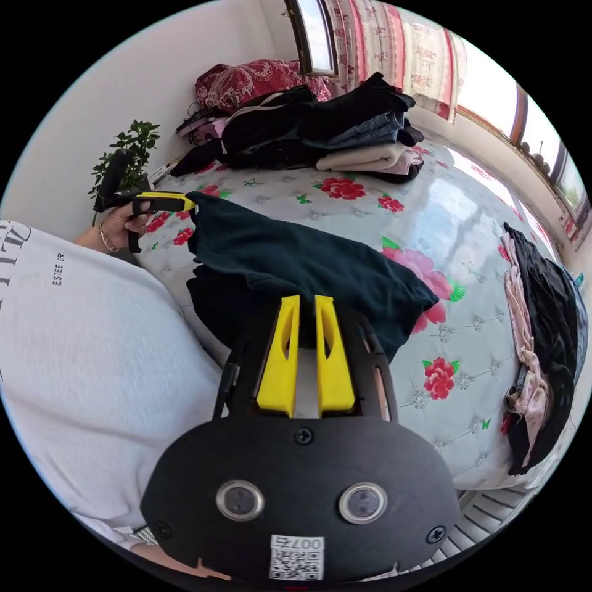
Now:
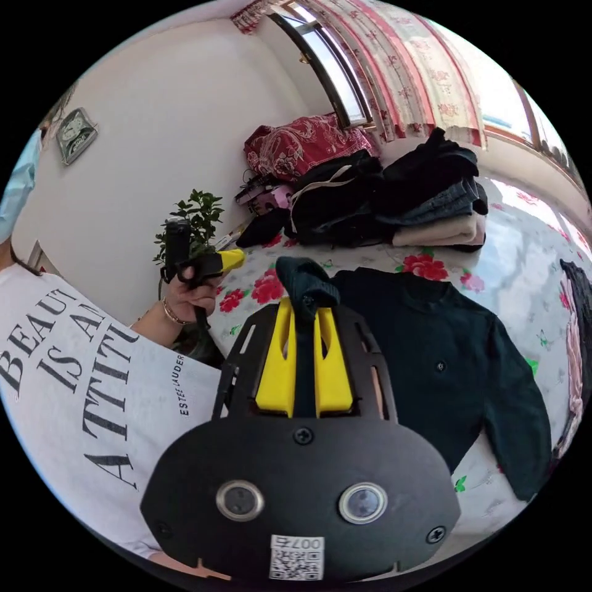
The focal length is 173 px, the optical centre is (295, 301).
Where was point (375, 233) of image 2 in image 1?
[302, 158]
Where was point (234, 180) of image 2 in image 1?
[178, 112]
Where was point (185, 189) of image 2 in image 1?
[128, 123]
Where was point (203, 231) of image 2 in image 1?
[137, 159]
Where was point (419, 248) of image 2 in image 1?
[342, 172]
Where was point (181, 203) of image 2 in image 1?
[121, 134]
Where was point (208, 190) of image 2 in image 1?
[149, 120]
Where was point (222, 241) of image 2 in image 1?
[158, 172]
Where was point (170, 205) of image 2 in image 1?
[111, 140]
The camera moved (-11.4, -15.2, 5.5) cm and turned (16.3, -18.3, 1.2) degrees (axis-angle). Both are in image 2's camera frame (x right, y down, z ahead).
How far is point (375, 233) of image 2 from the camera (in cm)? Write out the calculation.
Same point in image 1: (302, 158)
Lens distortion: too large to triangulate
Depth ≈ 65.6 cm
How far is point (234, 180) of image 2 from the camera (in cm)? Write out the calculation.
Same point in image 1: (178, 112)
Lens distortion: too large to triangulate
Depth ≈ 125.9 cm
